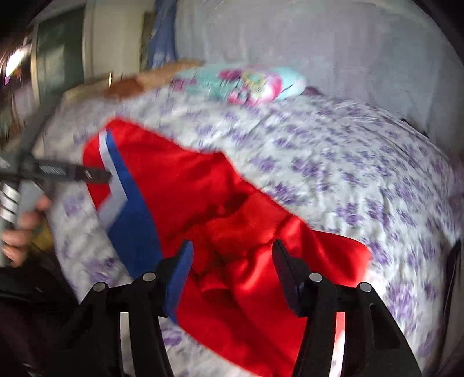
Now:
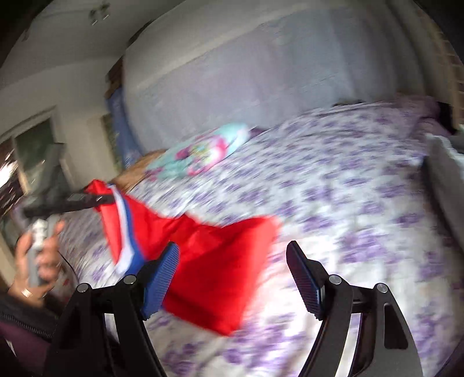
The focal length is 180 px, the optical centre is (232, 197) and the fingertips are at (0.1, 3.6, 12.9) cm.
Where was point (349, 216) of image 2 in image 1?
[397, 259]
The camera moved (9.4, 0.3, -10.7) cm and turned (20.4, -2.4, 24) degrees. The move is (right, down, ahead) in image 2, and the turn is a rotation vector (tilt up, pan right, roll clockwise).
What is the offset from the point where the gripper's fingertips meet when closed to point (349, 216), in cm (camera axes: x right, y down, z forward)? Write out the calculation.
In image 1: (397, 259)
Lens distortion: too large to triangulate
Estimated depth ≈ 23.6 cm
Right of the camera ≈ 18.2 cm
Down from the camera ≈ 2.9 cm
From the fingertips = (right, down, depth) − fingertips = (18.2, 2.9, 23.6) − (0.1, 3.6, 12.9) = (18.1, -0.7, 10.7) cm
Would the fingertips close on that exact spot? no
